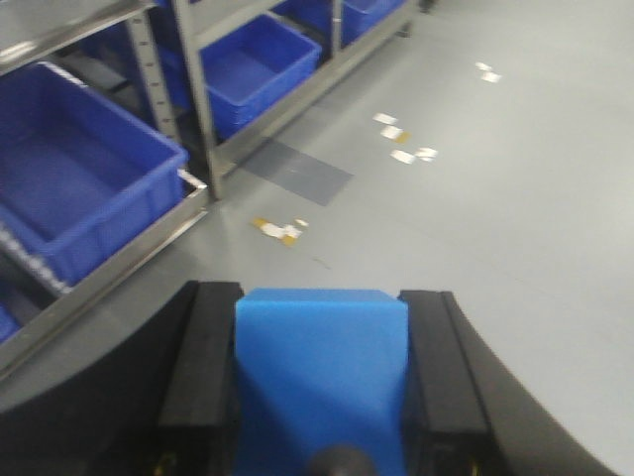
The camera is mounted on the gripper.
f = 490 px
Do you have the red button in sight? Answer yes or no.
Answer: no
